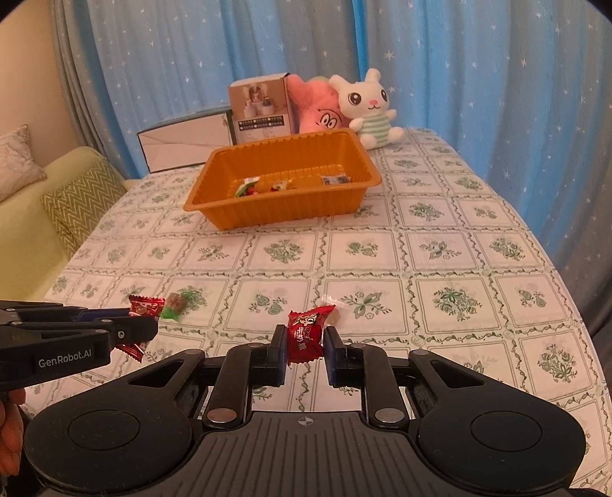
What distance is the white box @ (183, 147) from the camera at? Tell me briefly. Estimated at 63.7 cm.
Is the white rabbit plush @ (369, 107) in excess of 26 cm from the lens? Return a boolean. True
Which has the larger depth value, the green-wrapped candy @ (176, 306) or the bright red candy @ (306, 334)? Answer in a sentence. The farther one is the green-wrapped candy.
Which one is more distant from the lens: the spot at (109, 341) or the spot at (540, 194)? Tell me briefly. Looks like the spot at (540, 194).
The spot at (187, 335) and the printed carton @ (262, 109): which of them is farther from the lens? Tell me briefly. the printed carton @ (262, 109)
